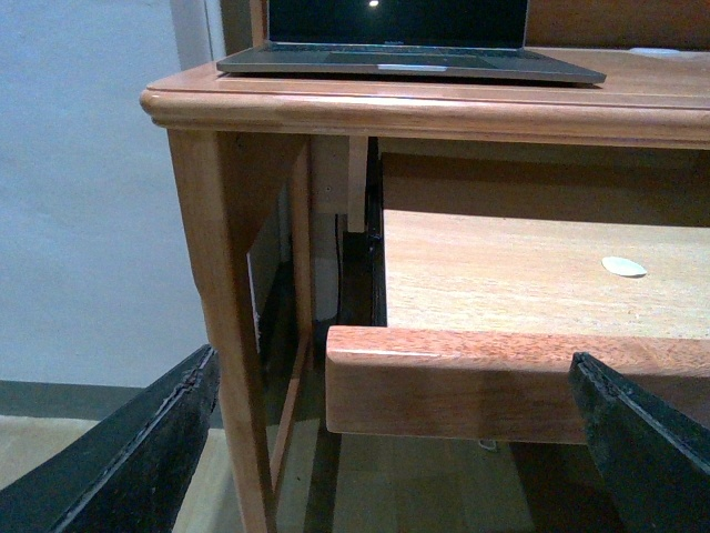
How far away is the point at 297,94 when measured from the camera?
0.953ft

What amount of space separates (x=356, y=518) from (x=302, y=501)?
0.105 m

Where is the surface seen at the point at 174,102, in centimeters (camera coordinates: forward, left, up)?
(29.2, 11.9, 11.3)

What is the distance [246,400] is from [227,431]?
0.196ft

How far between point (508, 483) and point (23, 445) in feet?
3.152

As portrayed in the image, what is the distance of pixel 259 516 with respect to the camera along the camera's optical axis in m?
0.602

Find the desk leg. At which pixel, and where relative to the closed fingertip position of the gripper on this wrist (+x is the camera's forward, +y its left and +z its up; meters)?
(233, 310), offset (0.307, 0.120, -0.013)

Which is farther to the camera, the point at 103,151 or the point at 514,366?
the point at 103,151

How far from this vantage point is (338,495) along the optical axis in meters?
0.836

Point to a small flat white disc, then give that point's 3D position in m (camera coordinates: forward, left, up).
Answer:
(622, 264), at (0.276, -0.168, 0.005)

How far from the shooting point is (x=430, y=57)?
39.3 centimetres

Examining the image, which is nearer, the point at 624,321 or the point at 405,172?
the point at 624,321

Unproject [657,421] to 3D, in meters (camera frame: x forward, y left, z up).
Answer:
(0.077, -0.053, -0.026)

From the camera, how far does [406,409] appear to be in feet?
0.606

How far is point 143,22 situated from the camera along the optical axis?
0.535 meters

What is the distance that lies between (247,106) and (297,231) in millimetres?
605

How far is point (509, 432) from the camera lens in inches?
7.46

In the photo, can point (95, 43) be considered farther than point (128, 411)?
Yes

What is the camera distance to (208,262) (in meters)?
0.379
